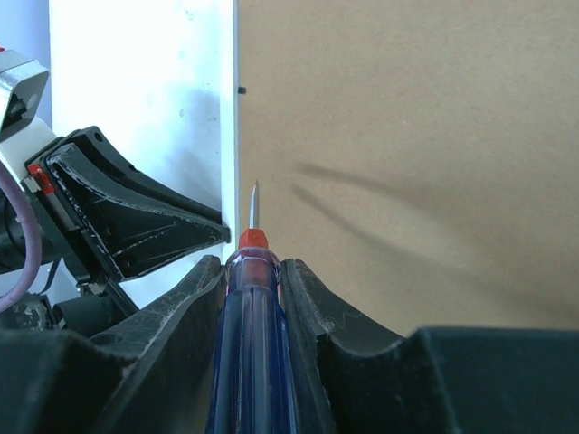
how much farther the red-and-blue screwdriver seen at (250, 344) is than pixel (1, 353) (cm): 6.8
deeper of pixel (524, 207) and pixel (52, 177): pixel (52, 177)
pixel (560, 364) or pixel (420, 197) nearer camera: pixel (560, 364)
3D dist pixel (420, 197) to the red-and-blue screwdriver seen at (250, 344) (cm): 12.1
